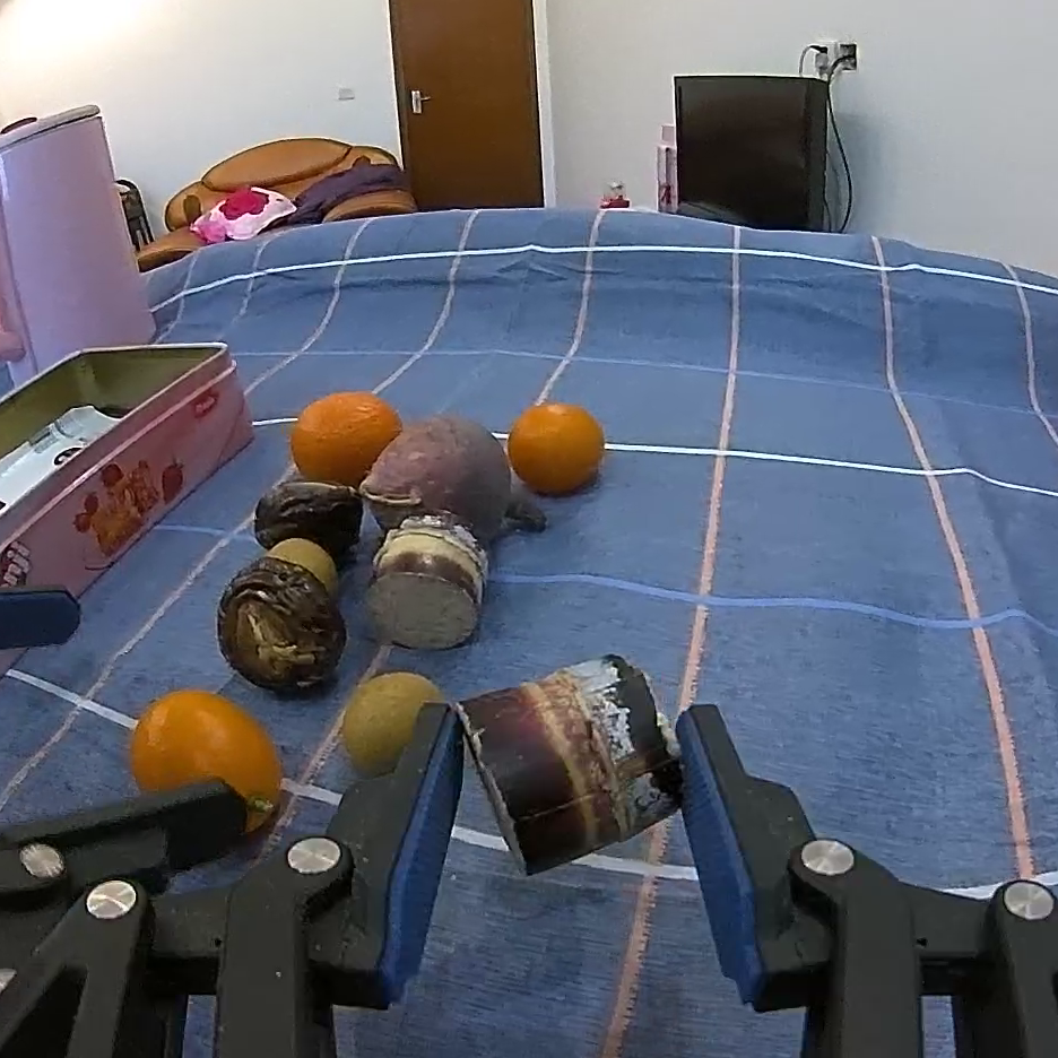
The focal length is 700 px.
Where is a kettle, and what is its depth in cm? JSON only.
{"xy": [48, 241], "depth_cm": 37.1}
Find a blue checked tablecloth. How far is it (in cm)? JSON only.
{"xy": [893, 670], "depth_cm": 17.8}
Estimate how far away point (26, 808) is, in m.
0.14
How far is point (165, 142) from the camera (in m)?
3.16
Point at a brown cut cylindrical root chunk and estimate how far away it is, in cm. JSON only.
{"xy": [571, 772], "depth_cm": 10.4}
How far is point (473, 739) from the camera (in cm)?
10.7
